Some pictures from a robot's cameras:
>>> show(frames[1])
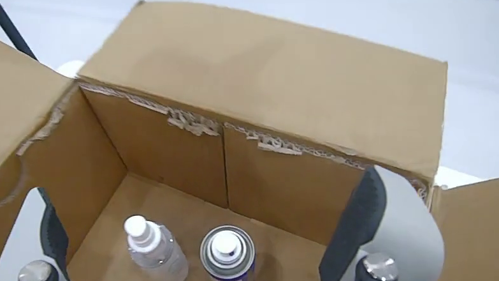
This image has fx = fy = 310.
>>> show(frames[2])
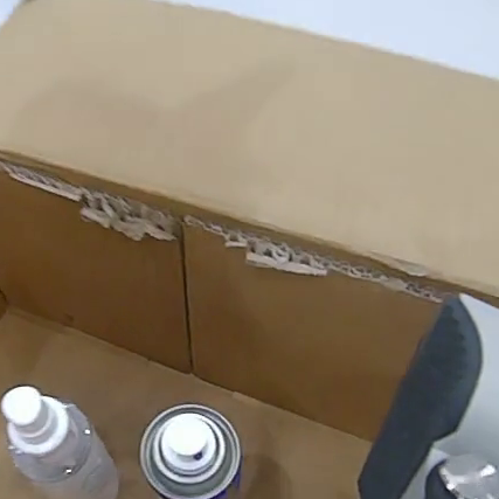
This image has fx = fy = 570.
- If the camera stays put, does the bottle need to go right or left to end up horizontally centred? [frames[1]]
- Right
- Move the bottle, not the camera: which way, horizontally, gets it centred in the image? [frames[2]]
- Right
